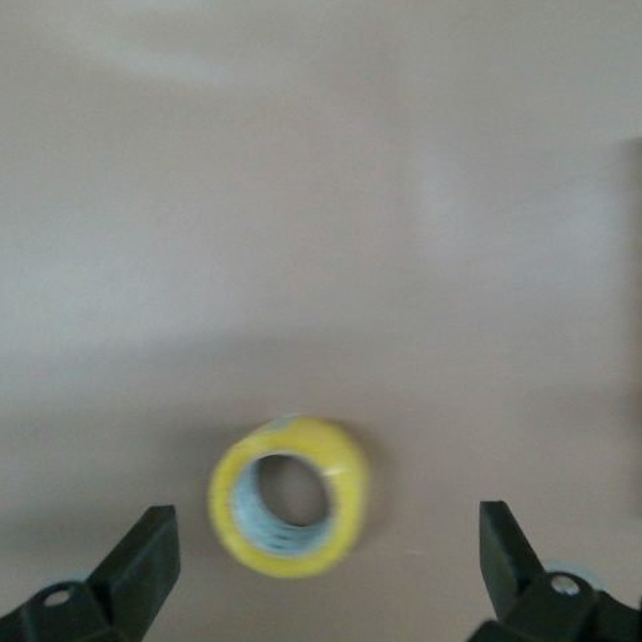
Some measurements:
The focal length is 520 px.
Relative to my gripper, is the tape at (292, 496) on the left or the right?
Left.
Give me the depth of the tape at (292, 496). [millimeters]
423 millimeters.
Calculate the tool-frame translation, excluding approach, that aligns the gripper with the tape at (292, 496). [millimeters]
Left 47 millimeters; down 112 millimeters.
